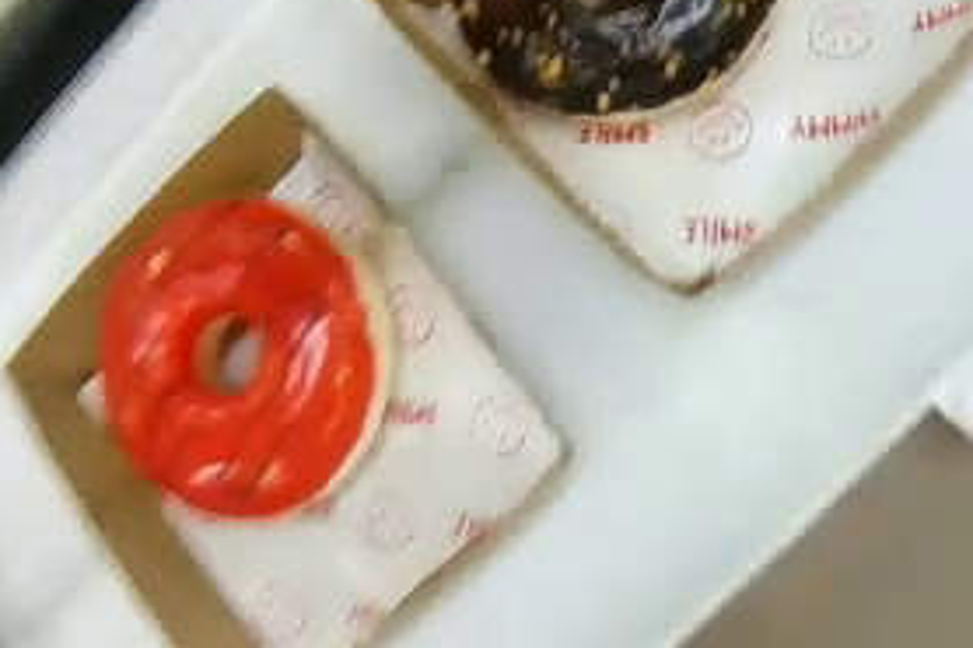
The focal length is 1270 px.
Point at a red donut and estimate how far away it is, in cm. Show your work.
Pixel: (239, 264)
Opposite edges: (245, 201), (245, 516)
Size in pixels = 516 - 201 = 315 px
True size ~ 8.9 cm
Distance = focal length * true size / size in pixels = 1270 * 8.9 / 315 = 35.9 cm
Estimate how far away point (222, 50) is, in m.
0.387
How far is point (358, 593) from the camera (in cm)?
36.4
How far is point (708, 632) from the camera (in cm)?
34.7
